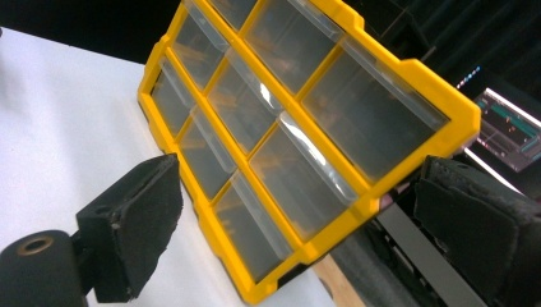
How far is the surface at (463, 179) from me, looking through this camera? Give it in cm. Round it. 7 centimetres
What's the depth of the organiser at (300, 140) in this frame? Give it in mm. 285 millimetres
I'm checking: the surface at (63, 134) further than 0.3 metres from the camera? yep
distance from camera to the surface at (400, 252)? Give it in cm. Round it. 175 centimetres
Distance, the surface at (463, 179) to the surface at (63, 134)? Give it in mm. 425 millimetres
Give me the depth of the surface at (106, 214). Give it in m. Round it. 0.06 metres
